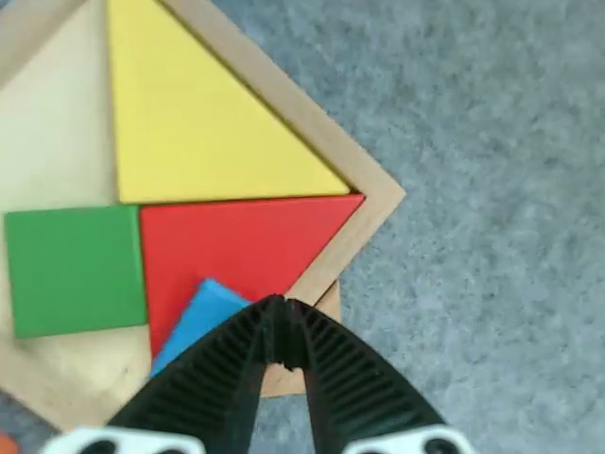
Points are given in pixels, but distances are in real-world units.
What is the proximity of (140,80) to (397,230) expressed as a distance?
93 millimetres

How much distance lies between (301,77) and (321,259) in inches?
2.36

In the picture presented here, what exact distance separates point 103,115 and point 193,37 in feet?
0.115

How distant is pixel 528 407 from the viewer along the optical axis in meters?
0.158

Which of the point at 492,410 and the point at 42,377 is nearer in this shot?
the point at 42,377

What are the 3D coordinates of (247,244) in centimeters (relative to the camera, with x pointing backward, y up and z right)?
(-12.9, -0.5, -2.0)

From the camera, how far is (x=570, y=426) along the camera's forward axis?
161mm

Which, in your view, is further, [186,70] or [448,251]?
[448,251]

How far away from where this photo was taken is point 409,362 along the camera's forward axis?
149mm

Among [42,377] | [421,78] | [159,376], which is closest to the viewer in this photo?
[159,376]

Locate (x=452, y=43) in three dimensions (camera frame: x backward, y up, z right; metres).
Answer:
(-0.149, 0.064, 0.049)

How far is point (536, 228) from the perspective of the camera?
0.157 metres

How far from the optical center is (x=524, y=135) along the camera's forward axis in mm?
155

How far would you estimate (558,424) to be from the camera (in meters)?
0.160

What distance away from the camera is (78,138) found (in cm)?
12.6

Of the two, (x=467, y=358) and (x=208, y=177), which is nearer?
(x=208, y=177)

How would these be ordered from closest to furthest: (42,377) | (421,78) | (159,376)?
1. (159,376)
2. (42,377)
3. (421,78)

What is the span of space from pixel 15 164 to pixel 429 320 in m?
0.139

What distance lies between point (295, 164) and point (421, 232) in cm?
5.1

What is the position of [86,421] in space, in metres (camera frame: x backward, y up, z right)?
(-0.122, -0.055, -0.064)

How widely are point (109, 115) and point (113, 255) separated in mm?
42

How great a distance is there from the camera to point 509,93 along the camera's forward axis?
0.503ft

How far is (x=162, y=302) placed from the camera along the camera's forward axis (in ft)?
0.409
